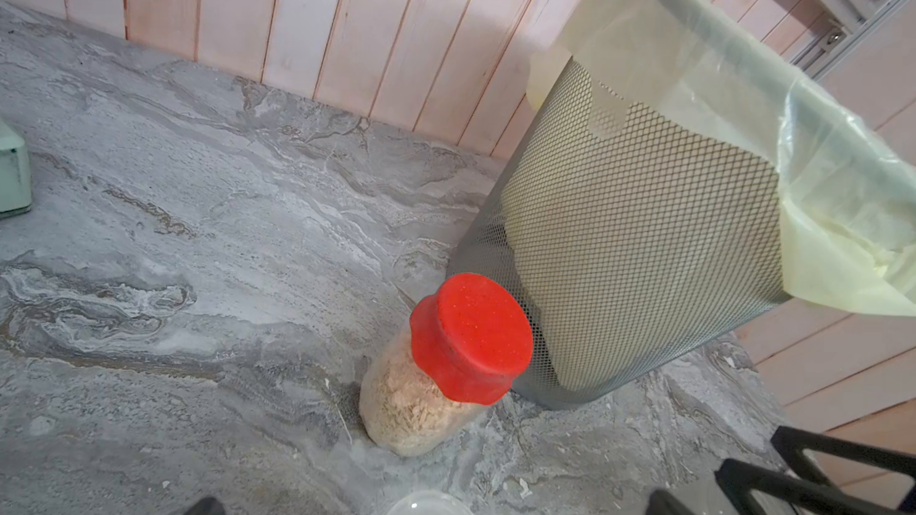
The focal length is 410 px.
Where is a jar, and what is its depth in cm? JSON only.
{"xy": [450, 362], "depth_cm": 21.7}
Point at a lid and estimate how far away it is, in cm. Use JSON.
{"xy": [470, 329], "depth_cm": 22.3}
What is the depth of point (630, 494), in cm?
37.9
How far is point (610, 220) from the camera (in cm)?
28.0
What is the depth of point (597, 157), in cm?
27.1
